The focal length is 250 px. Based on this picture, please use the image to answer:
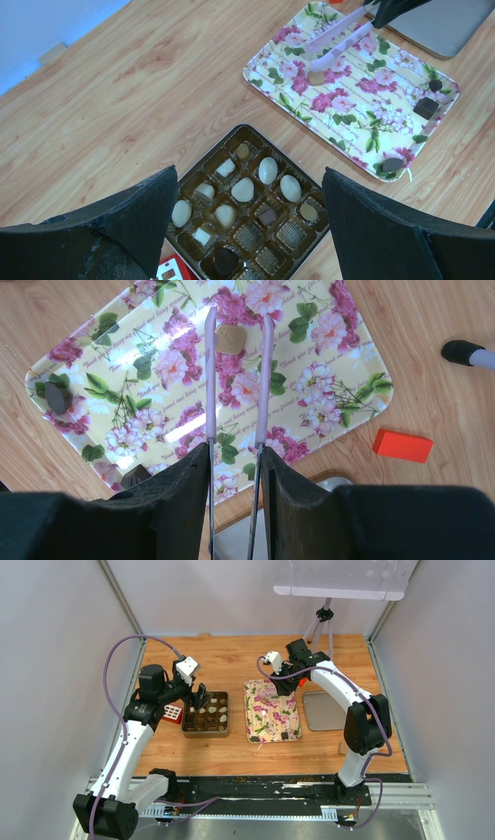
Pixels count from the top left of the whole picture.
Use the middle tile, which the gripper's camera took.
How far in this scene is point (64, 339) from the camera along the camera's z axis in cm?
22.3

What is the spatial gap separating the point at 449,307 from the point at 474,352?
0.156 ft

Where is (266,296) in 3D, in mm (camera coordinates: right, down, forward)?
(19, -107, 218)

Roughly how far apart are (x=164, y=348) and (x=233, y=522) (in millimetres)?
205

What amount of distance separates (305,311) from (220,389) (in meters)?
0.104

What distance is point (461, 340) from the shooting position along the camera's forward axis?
216 millimetres

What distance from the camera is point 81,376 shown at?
0.246m

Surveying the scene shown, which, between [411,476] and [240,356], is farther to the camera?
[411,476]

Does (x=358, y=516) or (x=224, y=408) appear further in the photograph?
(x=224, y=408)

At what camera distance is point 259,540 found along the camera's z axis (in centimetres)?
29.4

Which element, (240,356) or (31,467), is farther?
(31,467)

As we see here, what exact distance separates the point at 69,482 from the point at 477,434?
0.442 m

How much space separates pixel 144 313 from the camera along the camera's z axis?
227 mm

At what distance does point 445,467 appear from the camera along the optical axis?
10.35 inches

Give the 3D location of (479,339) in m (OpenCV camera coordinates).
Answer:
(0.213, -0.072, 0.226)

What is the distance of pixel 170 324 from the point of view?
0.748 ft

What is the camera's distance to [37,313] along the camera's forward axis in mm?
233
